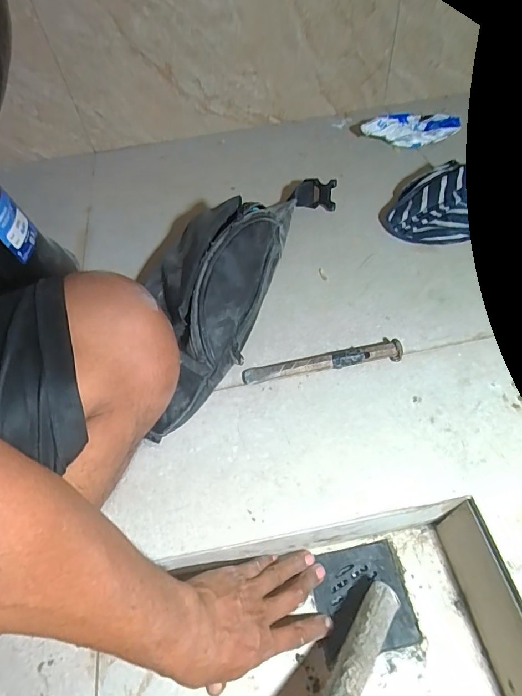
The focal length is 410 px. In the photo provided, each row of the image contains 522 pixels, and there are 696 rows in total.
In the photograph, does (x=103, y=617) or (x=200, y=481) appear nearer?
(x=103, y=617)

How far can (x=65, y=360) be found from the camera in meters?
0.312

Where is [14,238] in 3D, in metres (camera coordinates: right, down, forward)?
(-0.301, -0.134, 0.500)

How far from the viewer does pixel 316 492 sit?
410 mm

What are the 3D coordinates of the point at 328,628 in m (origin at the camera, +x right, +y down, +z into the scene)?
(0.071, 0.295, 0.431)

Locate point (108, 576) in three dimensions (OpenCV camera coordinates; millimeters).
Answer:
(-98, 147, 264)

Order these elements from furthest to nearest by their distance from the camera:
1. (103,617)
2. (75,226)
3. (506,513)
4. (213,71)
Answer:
1. (213,71)
2. (75,226)
3. (506,513)
4. (103,617)

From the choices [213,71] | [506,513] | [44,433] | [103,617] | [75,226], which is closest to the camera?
[103,617]

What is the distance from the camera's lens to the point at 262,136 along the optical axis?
2.793 feet

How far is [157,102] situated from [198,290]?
52.3 cm

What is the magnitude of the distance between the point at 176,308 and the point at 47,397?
7.73 inches

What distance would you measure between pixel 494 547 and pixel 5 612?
0.384 meters

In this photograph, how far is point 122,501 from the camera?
415 mm

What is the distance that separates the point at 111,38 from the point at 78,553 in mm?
812

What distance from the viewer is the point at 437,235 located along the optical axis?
2.017 ft

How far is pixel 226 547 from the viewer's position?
390mm

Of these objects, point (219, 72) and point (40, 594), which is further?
point (219, 72)

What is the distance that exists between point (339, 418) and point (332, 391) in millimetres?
35

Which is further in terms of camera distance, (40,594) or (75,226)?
(75,226)

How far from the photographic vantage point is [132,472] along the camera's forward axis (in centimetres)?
43.3

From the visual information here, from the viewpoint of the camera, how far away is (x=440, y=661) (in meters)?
0.417

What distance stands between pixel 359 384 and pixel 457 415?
0.358 ft

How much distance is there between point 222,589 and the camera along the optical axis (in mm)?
385
